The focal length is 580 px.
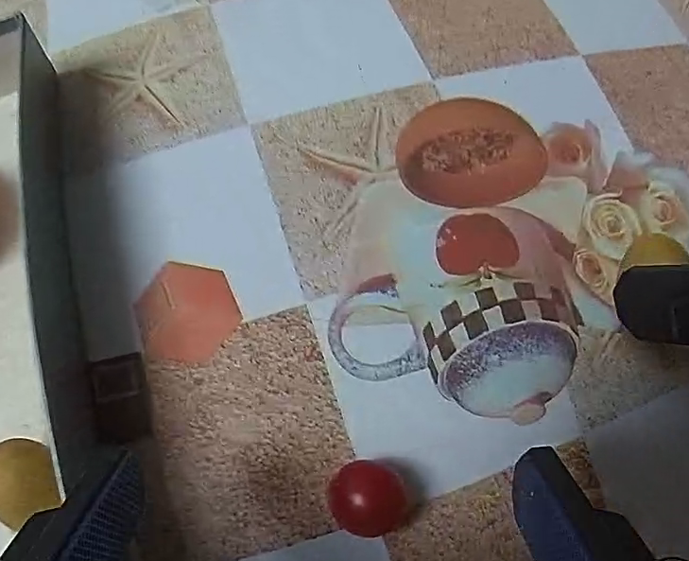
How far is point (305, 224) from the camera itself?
0.18m

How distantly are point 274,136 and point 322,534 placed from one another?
0.403 ft

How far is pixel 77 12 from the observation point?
20.2cm

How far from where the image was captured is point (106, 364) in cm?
15.9

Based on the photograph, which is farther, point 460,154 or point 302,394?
point 460,154

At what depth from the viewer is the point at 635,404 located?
163 millimetres

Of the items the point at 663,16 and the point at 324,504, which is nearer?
the point at 324,504

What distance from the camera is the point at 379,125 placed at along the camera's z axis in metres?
0.19

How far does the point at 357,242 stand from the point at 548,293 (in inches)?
2.41

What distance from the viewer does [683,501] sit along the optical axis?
0.15 meters

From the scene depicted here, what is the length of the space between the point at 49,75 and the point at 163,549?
0.16 m

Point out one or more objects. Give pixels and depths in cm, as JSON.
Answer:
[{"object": "white tray", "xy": [39, 183], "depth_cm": 15.2}, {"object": "red cherry tomato", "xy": [370, 497], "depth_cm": 13.6}]

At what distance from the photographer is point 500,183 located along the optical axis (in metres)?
0.18

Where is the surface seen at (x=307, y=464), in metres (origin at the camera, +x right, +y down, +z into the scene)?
(-0.010, 0.050, 0.154)

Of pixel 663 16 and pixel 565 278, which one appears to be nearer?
pixel 565 278

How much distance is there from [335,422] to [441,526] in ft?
0.14

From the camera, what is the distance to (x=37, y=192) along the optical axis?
5.83 inches

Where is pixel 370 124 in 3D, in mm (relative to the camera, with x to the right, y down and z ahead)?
(9, -52, 189)
